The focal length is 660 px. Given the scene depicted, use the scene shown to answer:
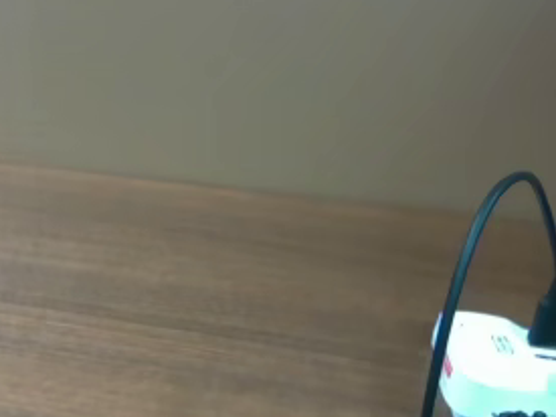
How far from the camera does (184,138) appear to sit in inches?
24.83

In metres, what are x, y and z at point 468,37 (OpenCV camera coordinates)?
(0.161, -0.148, 0.599)

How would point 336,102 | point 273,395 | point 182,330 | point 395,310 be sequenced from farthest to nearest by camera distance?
point 336,102
point 395,310
point 182,330
point 273,395

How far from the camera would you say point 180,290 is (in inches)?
18.54

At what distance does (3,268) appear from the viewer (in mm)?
464

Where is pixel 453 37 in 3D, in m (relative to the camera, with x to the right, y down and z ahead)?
(0.149, -0.148, 0.598)

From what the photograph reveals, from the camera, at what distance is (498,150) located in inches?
25.40

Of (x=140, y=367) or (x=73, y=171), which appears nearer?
(x=140, y=367)

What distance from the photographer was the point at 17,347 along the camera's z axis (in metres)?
0.386

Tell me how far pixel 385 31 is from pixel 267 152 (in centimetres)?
15.1

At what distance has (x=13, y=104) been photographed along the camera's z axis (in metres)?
0.611

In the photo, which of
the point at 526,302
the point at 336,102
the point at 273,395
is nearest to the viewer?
the point at 273,395

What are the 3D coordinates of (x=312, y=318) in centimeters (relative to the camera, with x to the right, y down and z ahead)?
(2.2, 7.6, 46.4)

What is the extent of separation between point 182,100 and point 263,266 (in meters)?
0.192

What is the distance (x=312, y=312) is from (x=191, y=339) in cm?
9.4

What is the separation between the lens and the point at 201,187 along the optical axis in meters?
0.642

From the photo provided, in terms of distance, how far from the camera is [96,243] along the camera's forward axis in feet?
1.688

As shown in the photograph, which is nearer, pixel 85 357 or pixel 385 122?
pixel 85 357

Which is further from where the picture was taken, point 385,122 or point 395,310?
point 385,122

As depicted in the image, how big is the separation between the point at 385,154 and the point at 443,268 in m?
0.135

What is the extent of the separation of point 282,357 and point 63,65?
0.353 m

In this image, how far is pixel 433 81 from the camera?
2.018 feet

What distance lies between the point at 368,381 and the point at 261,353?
0.066 m
